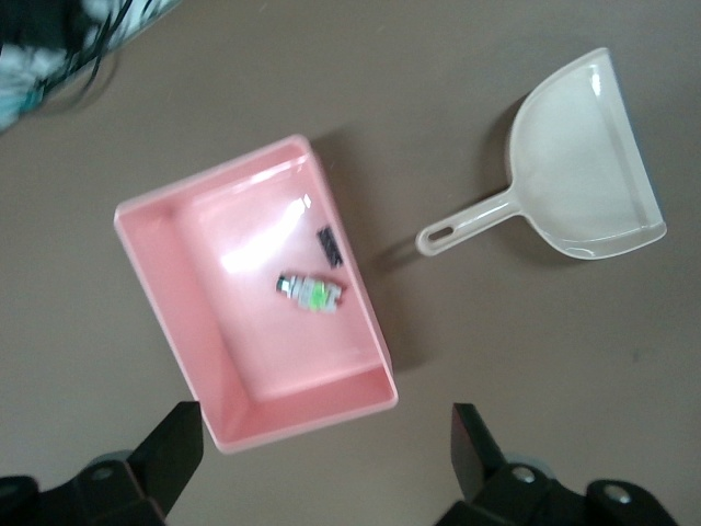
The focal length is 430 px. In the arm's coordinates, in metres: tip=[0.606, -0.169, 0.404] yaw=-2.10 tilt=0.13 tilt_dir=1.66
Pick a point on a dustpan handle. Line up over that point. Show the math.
Dustpan handle: pixel (444, 235)
Spot straight below the gripper: (379, 263)
Error right in the image ≈ 0.085 m
Error up in the image ≈ 0.037 m
Image right, in the arm's axes = (cos(yaw), sin(yaw)) = (cos(-2.10), sin(-2.10)) = (-0.505, -0.863)
Image up, in the arm's axes = (-sin(yaw), cos(yaw)) = (0.863, -0.505)
Move = error right × image right + error up × image up = 0.085 × (-0.505, -0.863) + 0.037 × (0.863, -0.505) = (-0.011, -0.092) m
Target = tip + move = (0.606, -0.169) + (-0.011, -0.092) = (0.595, -0.261) m
Distance to move = √((-0.011)² + (-0.092)²) = 0.093 m
Lined up before moving (within 0.02 m)? 0.093 ≥ 0.02, so no
